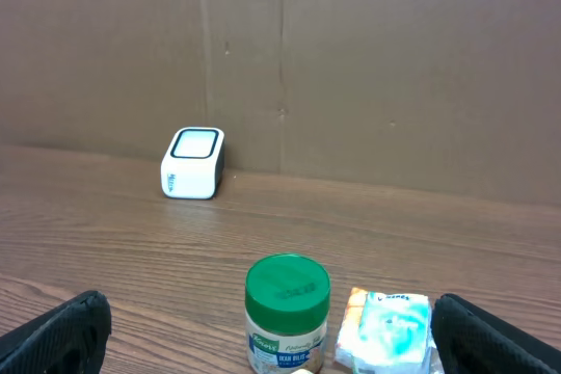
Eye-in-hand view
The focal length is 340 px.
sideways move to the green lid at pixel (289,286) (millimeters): right: 11
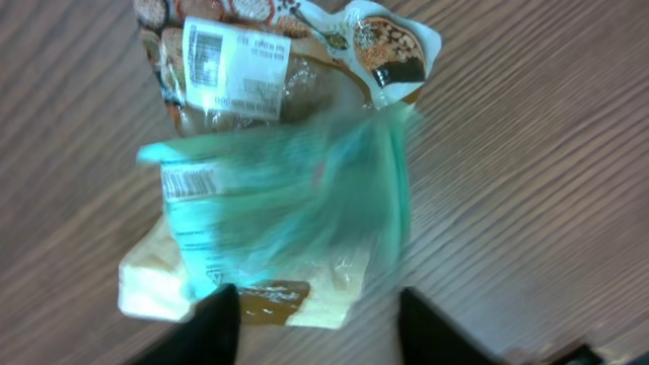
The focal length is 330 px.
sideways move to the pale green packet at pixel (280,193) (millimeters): left: 22
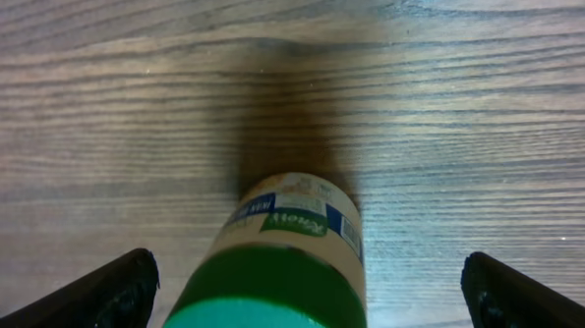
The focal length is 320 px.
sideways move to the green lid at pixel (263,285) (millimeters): left: 13
